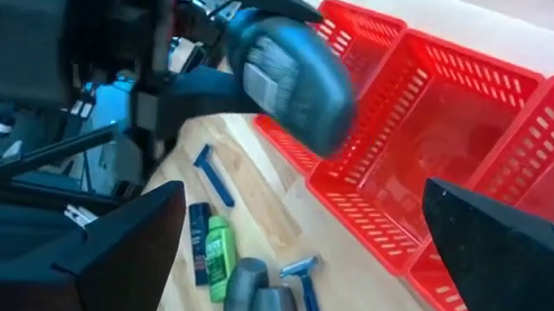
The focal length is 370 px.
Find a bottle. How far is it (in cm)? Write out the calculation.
Position in the image: (221, 257)
Opposite edges: (221, 216), (221, 301)
Apparent size = 301 − 216 = 85 px
Actual size ≈ 9.7 cm
Depth = focal length × actual size ÷ apparent size = 370 × 9.7 ÷ 85 = 42.2 cm
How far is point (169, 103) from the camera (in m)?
0.191
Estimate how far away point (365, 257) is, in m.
0.319
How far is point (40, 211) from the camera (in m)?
0.594
